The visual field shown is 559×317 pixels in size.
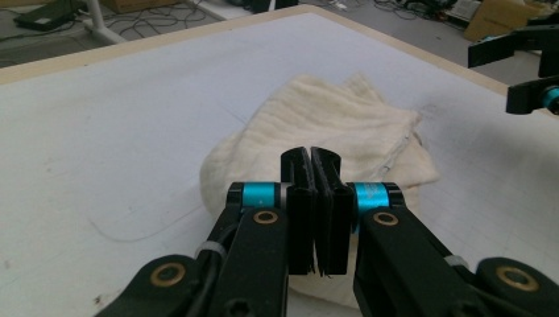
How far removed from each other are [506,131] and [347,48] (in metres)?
0.24

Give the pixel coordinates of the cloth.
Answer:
(343, 124)

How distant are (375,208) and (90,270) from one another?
0.16 m

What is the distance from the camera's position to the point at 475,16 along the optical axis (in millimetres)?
2458

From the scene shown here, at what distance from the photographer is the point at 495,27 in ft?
7.92

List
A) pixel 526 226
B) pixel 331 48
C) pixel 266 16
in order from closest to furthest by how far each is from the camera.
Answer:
pixel 526 226 → pixel 331 48 → pixel 266 16

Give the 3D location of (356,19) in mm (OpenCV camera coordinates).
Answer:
(691, -1221, 2513)

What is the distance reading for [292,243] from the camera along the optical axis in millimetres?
80

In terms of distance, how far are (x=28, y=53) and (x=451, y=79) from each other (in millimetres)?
1904

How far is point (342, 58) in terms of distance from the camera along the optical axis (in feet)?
1.33

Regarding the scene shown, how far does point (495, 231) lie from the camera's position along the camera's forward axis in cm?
21.8

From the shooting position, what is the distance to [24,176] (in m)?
0.20

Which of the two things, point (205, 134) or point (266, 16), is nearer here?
point (205, 134)

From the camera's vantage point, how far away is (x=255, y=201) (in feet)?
0.27

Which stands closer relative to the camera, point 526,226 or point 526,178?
point 526,226

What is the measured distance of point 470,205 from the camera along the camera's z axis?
23.5cm

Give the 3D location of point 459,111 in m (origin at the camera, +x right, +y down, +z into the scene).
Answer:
(0.220, -0.056, 0.344)

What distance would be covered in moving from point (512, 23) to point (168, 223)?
10.384ft
